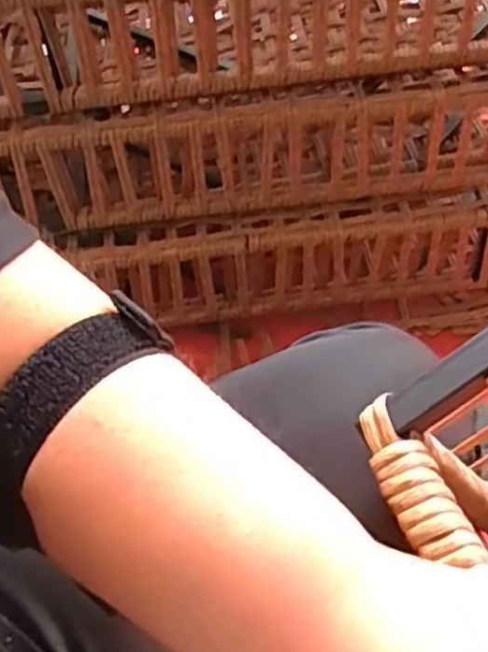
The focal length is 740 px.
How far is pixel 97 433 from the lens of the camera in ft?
0.728

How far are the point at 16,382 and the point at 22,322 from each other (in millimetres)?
19

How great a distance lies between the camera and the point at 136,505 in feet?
0.708

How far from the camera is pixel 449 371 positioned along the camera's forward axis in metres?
0.288

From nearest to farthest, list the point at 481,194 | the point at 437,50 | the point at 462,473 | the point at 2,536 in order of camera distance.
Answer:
the point at 2,536, the point at 462,473, the point at 437,50, the point at 481,194

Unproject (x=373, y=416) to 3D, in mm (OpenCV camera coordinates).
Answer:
(50, 34, 292)

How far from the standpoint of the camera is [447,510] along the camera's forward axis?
0.886 ft

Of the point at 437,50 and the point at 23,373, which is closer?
the point at 23,373

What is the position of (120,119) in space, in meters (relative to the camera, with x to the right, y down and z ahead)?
(-0.126, -0.212, 0.741)

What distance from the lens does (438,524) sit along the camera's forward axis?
0.267m

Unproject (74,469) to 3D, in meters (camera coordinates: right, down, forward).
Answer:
(-0.049, 0.040, 0.222)

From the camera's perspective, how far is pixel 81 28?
691mm

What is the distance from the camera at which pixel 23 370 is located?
0.753 feet

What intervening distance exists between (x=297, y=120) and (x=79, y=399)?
600 millimetres

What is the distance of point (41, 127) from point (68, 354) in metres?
0.578

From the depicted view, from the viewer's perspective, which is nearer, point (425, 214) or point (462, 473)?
point (462, 473)

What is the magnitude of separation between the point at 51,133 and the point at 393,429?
0.582 meters

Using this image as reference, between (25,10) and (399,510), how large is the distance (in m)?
0.587

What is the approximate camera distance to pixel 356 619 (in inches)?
8.00

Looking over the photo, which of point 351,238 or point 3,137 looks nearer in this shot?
point 3,137

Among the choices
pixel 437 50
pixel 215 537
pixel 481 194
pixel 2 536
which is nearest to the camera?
pixel 215 537

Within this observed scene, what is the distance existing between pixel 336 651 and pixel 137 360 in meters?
0.101

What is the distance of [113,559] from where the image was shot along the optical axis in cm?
22.4
